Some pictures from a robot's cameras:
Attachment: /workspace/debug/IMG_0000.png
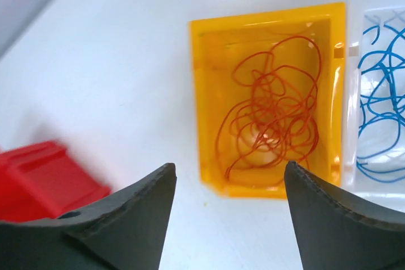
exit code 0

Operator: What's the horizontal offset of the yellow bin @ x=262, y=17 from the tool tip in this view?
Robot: 25 millimeters to the right, roughly.
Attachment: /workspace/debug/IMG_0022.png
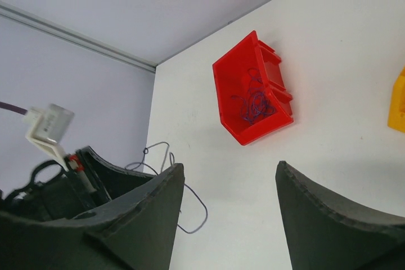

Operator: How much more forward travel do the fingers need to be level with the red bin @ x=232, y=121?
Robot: 247 millimeters from the fingertips.
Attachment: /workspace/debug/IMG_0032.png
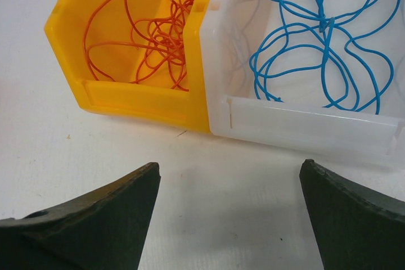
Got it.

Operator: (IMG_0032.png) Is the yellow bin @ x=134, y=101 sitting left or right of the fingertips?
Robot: I'd say left.
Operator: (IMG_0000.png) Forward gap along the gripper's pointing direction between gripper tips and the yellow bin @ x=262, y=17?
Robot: Around 105 millimeters to go.
